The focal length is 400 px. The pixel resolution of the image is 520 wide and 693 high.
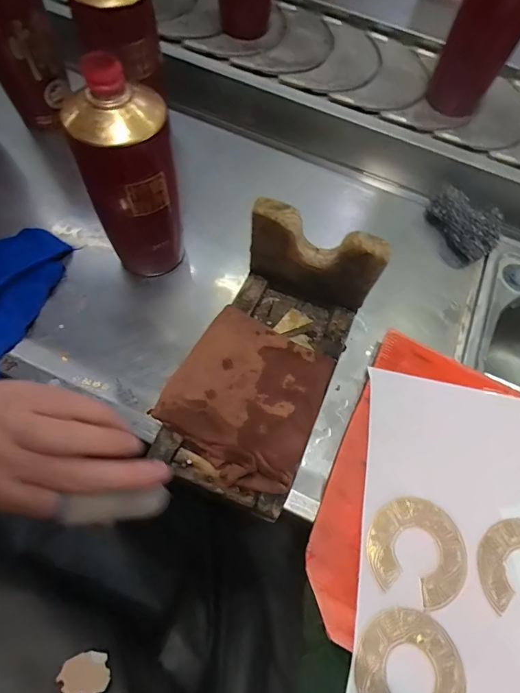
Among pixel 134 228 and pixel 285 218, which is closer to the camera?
pixel 285 218

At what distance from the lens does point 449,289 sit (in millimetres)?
477

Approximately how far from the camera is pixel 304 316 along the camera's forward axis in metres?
0.42

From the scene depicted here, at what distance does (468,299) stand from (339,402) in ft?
0.69

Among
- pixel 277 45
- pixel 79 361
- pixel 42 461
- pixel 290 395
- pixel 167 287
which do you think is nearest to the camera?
pixel 42 461

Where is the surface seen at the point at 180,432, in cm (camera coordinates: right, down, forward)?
(-6.6, 7.1, 33.6)

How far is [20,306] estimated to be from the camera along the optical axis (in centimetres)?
40.8

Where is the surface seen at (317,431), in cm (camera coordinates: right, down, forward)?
(5.5, 8.2, 38.9)

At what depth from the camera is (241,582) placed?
38.9cm

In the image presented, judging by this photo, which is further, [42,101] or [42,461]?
[42,101]

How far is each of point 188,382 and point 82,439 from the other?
4.78 inches

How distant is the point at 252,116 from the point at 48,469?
580 mm

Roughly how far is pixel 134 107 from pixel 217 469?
0.921ft

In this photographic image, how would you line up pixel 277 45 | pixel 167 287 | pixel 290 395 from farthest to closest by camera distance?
pixel 277 45 → pixel 167 287 → pixel 290 395

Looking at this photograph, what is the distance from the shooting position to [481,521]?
14.17 inches

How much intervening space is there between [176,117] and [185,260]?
0.640ft

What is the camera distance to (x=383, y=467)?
374mm

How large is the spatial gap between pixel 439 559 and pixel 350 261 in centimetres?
26.0

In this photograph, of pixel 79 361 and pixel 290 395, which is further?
pixel 79 361

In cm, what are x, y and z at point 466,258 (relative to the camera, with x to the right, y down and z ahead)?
(25.5, -10.9, 49.6)

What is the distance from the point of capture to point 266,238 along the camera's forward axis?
1.141 ft

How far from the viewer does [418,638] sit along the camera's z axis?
1.060 ft

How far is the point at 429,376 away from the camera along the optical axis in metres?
0.41
